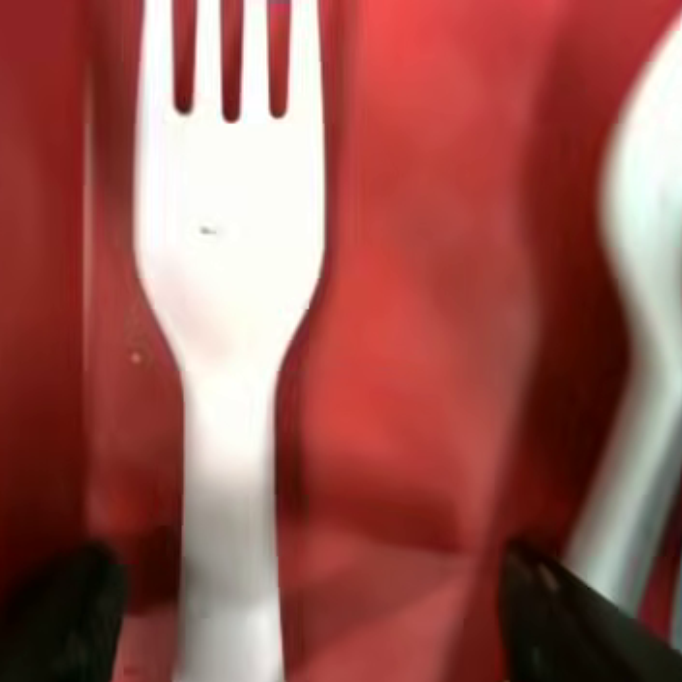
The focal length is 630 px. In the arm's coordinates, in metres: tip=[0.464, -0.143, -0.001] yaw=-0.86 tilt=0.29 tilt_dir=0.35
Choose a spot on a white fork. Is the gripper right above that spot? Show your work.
White fork: at (228, 290)
Going straight down, the gripper lands at: (301, 555)
Offset right in the image ≈ -0.010 m
Offset up in the image ≈ 0.043 m
Image right, in the arm's axes = (cos(yaw), sin(yaw)) = (cos(-0.86), sin(-0.86)) = (0.652, -0.758)
Image up, in the arm's axes = (-sin(yaw), cos(yaw)) = (0.758, 0.652)
Move = offset right × image right + offset up × image up = -0.010 × (0.652, -0.758) + 0.043 × (0.758, 0.652) = (0.026, 0.036) m
Goal = tip + move = (0.464, -0.143) + (0.026, 0.036) = (0.490, -0.107) m
Distance to move = √(0.026² + 0.036²) = 0.044 m
Lined up (within 0.02 m)? 0.044 ≥ 0.02, so no
